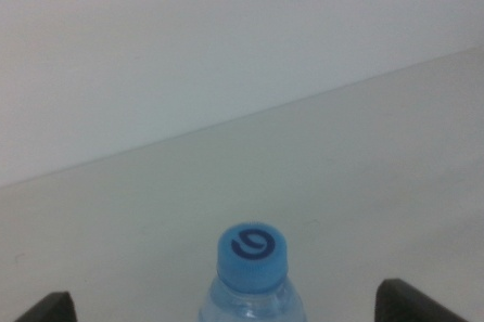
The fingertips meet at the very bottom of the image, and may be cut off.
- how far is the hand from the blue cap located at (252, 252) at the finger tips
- 0.093 meters.
